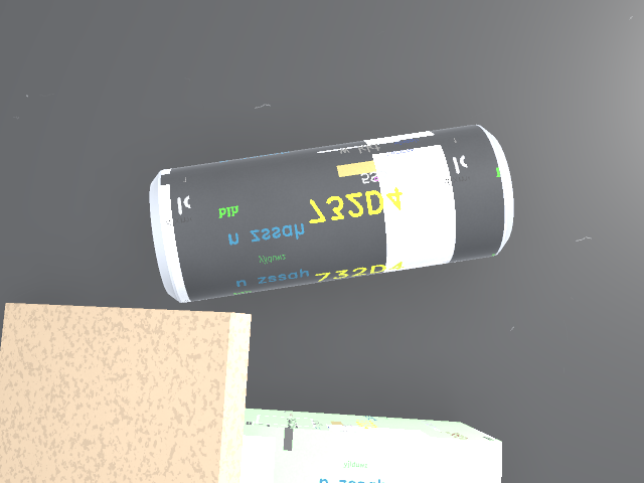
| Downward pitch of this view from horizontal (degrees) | 82 deg |
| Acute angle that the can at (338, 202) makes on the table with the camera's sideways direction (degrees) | 9 deg |
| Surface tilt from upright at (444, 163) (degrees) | 71 deg |
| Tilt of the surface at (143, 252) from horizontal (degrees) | 0 deg |
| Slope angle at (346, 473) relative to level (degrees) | 0 deg |
